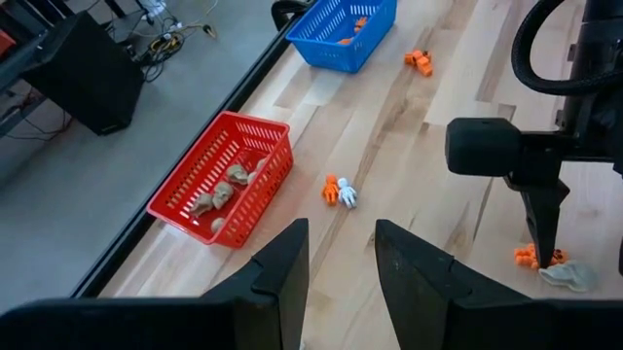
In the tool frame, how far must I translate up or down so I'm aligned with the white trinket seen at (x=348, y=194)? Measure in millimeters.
Down: 75 millimeters.
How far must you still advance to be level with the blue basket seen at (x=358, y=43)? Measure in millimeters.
About 359 millimeters.
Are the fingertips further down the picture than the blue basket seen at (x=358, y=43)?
Yes.
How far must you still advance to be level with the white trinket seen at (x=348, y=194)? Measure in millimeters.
About 209 millimeters.
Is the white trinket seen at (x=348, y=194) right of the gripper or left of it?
Right.
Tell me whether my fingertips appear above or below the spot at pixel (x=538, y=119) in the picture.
Below.
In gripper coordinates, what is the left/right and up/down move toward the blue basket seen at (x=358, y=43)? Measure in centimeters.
Right: 4.8 centimeters and up: 8.1 centimeters.
